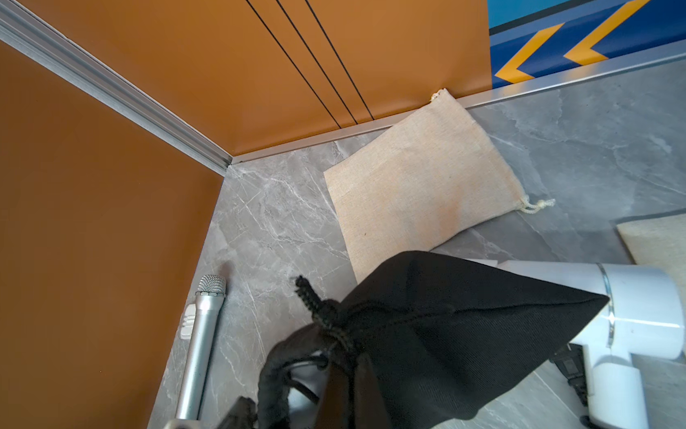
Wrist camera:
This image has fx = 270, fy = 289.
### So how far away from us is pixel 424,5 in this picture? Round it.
That's 33 cm.

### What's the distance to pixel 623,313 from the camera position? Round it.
Maybe 20 cm.

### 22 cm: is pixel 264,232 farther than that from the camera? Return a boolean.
True

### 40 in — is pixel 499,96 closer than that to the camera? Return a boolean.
True

